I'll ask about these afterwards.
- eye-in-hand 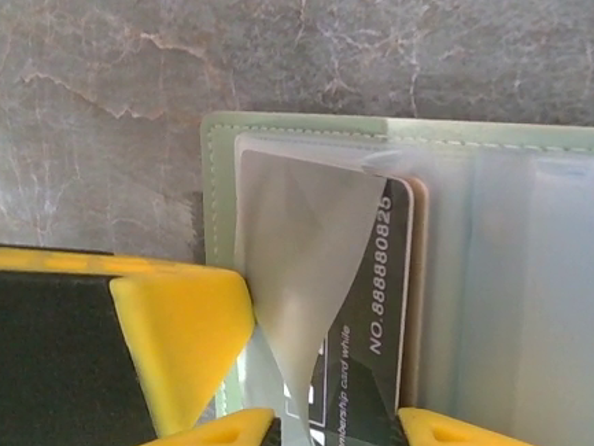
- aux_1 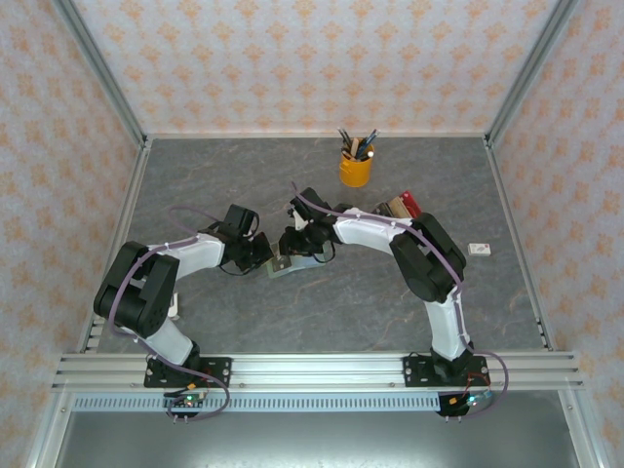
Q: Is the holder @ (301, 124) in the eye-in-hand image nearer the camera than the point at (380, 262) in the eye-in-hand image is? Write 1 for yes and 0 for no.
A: 0
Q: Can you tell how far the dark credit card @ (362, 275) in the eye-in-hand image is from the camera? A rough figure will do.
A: around 10 cm
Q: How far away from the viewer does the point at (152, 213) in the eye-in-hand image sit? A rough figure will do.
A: around 16 cm
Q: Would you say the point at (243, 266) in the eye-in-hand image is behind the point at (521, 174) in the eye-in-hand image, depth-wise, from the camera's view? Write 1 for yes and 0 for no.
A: 1
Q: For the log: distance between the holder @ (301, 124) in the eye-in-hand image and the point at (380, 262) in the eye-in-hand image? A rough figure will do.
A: around 4 cm
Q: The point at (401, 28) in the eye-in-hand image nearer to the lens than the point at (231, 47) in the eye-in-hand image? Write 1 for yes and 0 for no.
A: 1
